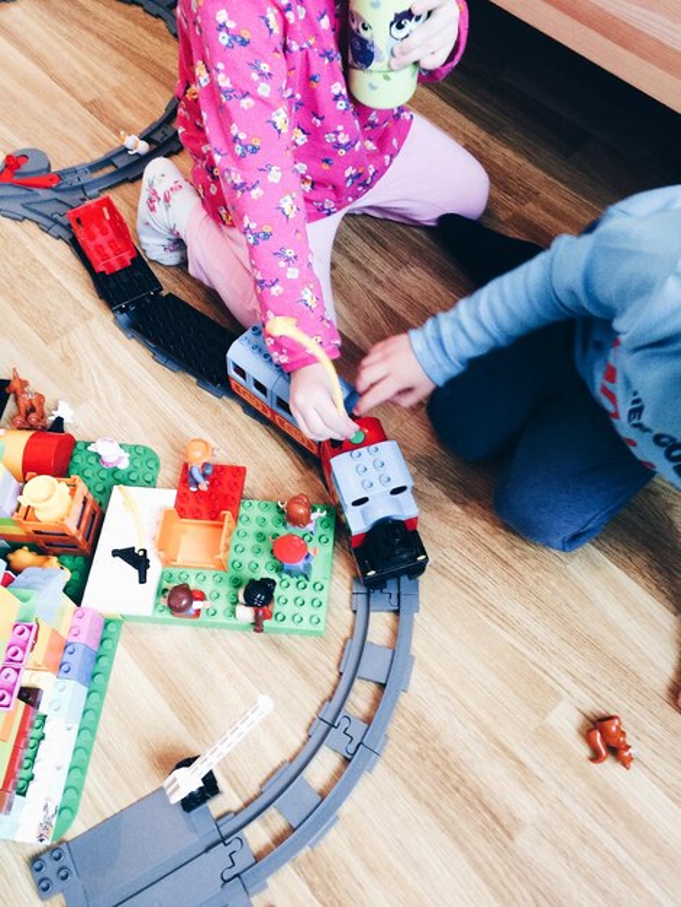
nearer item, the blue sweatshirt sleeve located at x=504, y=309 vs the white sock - the blue sweatshirt sleeve
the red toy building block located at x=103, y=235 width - 5.4 centimeters
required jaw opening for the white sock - 5.6 centimeters
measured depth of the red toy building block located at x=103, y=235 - 121.1 centimeters
